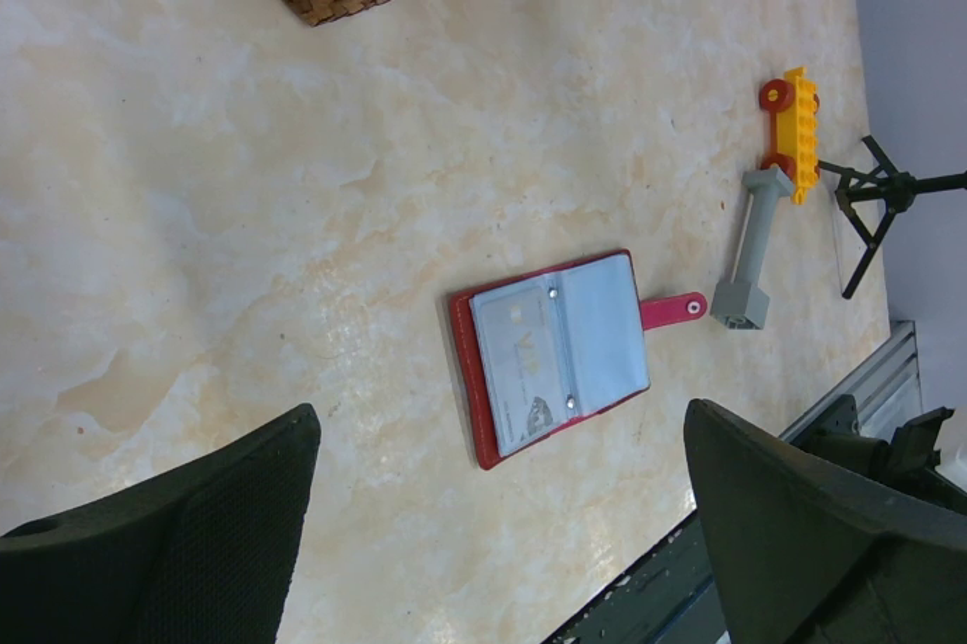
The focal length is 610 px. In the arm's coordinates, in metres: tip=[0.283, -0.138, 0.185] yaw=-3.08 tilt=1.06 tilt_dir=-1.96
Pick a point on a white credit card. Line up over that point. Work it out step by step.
White credit card: at (514, 322)
Where the gripper would land: (283, 387)
Gap right in the image ≈ 0.131 m
Gap up in the image ≈ 0.036 m
Image right, in the arm's axes = (cos(yaw), sin(yaw)) = (cos(-3.08), sin(-3.08)) = (-0.998, -0.062)
Image up, in the arm's axes = (-sin(yaw), cos(yaw)) = (0.062, -0.998)
Move = gap right · image right + gap up · image up = 0.131 · (-0.998, -0.062) + 0.036 · (0.062, -0.998) = (-0.129, -0.044) m
Target = tip + move = (0.283, -0.138) + (-0.129, -0.044) = (0.154, -0.182) m
Length of the move = √((-0.129)² + (-0.044)²) = 0.136 m
Lined up before the move (within 0.02 m)? 0.136 ≥ 0.02, so no
